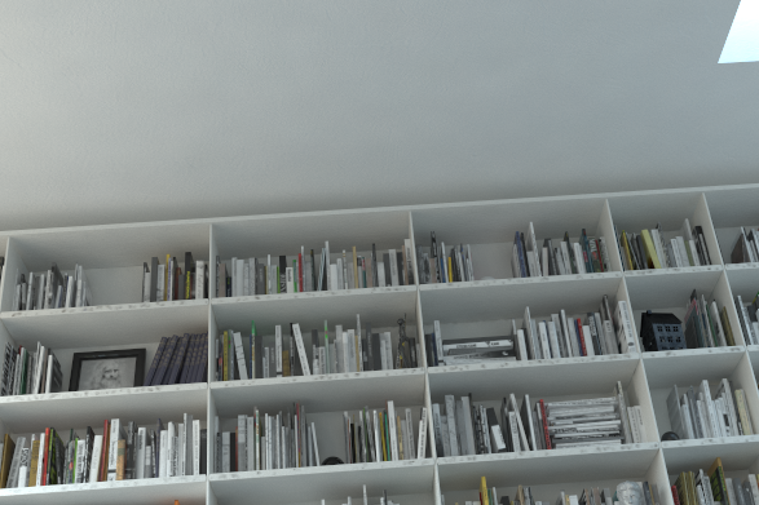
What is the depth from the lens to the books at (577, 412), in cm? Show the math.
Opposite edges: (547, 412), (614, 412)
Actual size across the view ≈ 26.6 cm
Size in the image = 614 - 547 = 67 px
Focal length ≈ 1150 px
Depth = focal length · actual size / size in the image = 1150 · 26.6 / 67 = 456.6 cm
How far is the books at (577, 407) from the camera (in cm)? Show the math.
Opposite edges: (546, 412), (617, 407)
Actual size across the view ≈ 28.2 cm
Size in the image = √((617 - 546)² + (412 - 407)²) = 71 px
Depth = focal length · actual size / size in the image = 1150 · 28.2 / 71 = 456.8 cm
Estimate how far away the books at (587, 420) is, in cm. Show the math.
Opposite edges: (549, 420), (619, 420)
Actual size across the view ≈ 27.7 cm
Size in the image = 619 - 549 = 70 px
Depth = focal length · actual size / size in the image = 1150 · 27.7 / 70 = 455.1 cm
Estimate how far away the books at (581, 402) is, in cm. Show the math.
Opposite edges: (546, 405), (616, 400)
Actual size across the view ≈ 28.1 cm
Size in the image = √((616 - 546)² + (405 - 400)²) = 70 px
Depth = focal length · actual size / size in the image = 1150 · 28.1 / 70 = 461.6 cm
